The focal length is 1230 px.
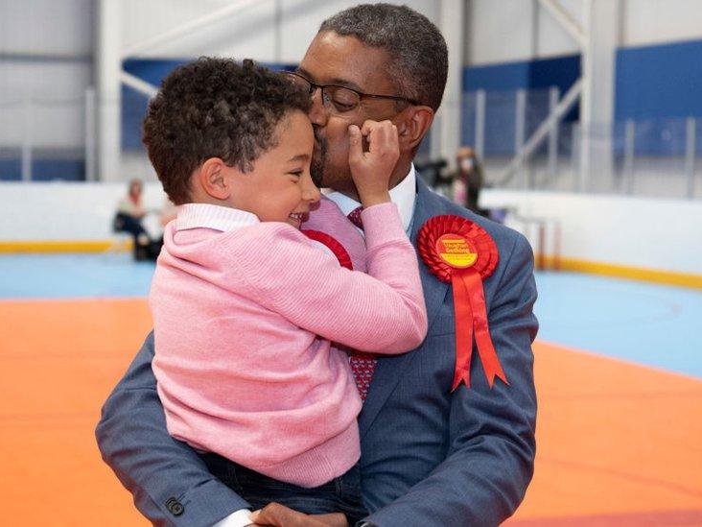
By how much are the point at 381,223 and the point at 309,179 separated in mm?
130

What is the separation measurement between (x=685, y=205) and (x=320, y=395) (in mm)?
13160

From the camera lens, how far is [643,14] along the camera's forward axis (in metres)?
19.0

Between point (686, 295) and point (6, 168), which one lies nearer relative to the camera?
point (686, 295)

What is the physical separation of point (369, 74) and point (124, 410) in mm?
642

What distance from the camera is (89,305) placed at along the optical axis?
11648 mm

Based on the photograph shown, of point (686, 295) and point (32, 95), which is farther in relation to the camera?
point (32, 95)

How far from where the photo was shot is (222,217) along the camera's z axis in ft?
5.61

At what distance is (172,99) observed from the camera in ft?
5.57

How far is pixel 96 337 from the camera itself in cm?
961

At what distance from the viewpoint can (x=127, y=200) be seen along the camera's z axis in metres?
17.0

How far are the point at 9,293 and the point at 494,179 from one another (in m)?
8.76

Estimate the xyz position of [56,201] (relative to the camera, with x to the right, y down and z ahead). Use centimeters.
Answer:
(-442, -93, 1851)

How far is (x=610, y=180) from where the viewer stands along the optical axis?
16307mm

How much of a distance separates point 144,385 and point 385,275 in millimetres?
447

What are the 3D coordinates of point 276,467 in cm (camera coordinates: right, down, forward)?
(-10, 28, 172)

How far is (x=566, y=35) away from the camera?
2085 centimetres

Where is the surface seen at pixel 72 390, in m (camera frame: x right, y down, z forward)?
(-1.67, 0.76, 7.40)

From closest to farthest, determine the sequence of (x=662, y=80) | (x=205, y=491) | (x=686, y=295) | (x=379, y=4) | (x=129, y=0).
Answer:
(x=205, y=491)
(x=379, y=4)
(x=686, y=295)
(x=662, y=80)
(x=129, y=0)

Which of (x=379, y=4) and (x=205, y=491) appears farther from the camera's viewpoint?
(x=379, y=4)

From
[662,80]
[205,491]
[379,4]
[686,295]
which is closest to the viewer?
[205,491]

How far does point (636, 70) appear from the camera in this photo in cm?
1883

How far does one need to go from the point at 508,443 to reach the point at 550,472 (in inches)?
153
